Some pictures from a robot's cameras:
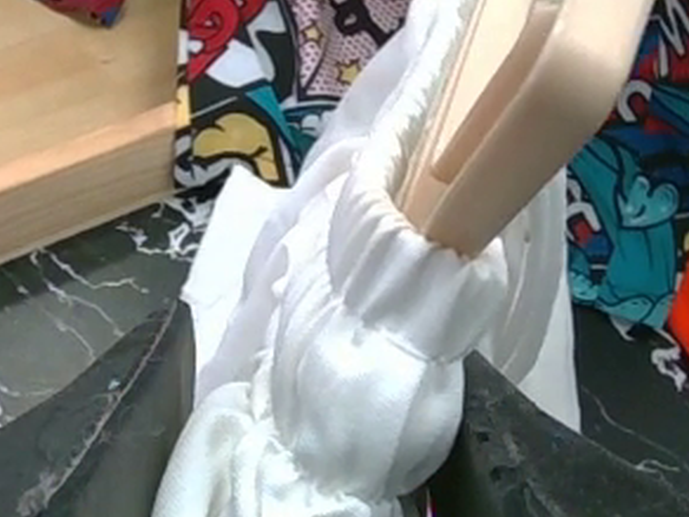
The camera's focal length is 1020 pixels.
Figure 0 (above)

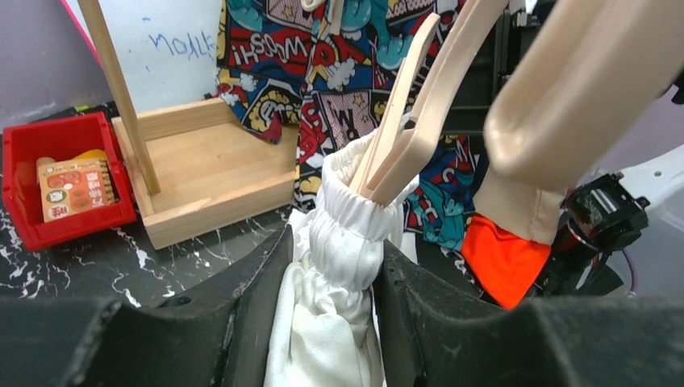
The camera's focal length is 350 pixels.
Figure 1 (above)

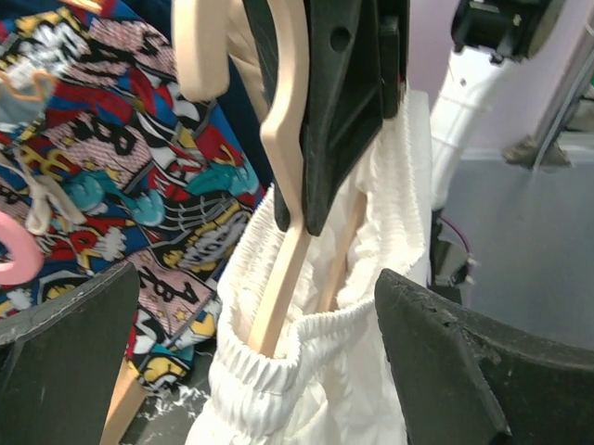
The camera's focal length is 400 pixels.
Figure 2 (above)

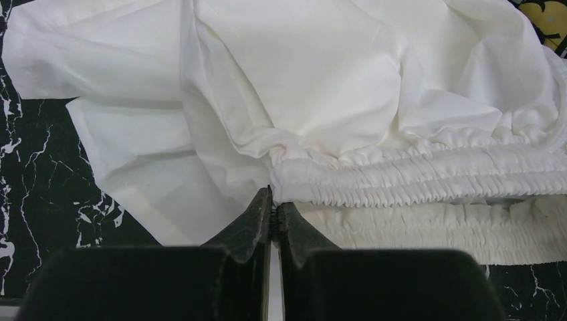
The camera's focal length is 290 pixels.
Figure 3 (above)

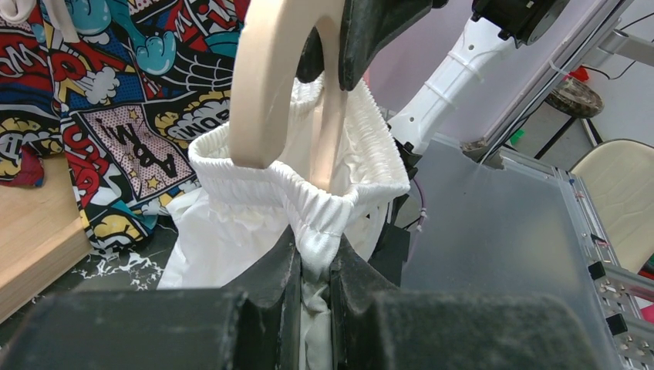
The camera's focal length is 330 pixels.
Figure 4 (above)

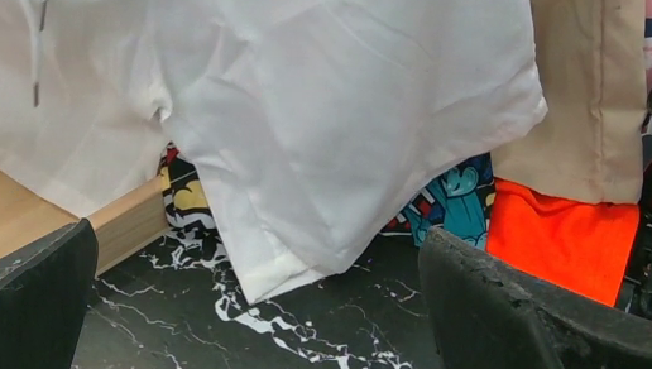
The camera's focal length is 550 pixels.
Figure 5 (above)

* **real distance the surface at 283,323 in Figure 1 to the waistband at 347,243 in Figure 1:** 0.03 metres
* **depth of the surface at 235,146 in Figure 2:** 0.43 metres
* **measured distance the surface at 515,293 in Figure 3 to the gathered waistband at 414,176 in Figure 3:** 0.18 metres
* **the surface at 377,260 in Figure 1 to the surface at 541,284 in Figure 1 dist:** 0.51 metres
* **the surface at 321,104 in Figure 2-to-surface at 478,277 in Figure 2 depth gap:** 0.48 metres
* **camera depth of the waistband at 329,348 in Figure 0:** 0.10 metres
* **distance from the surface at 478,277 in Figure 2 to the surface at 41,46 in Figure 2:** 0.64 metres
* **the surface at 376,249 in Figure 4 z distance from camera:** 0.54 metres
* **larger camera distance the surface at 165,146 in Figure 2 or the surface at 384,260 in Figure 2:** the surface at 165,146 in Figure 2
